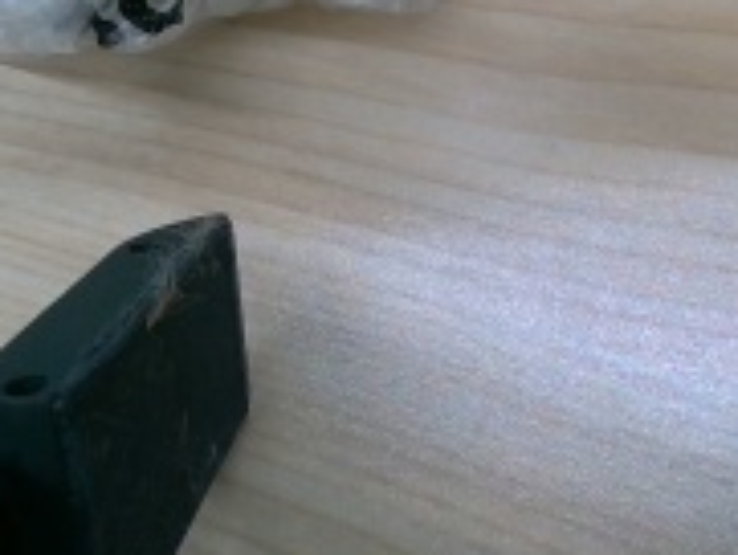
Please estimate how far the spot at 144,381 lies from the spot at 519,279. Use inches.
About 2.0 in

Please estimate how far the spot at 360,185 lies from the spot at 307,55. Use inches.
About 0.9 in

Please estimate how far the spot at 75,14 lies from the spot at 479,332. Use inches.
About 2.4 in

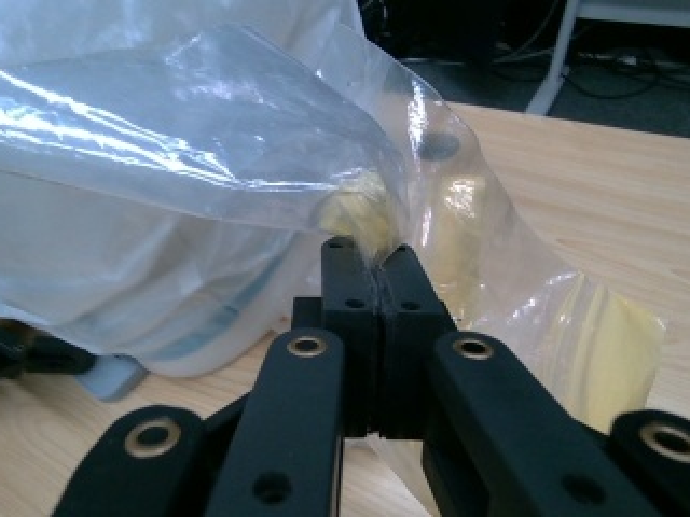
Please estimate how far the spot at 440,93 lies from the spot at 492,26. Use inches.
About 11.0 in

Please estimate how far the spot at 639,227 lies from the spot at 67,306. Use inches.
About 15.2 in

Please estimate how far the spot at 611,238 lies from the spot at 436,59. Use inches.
About 69.5 in

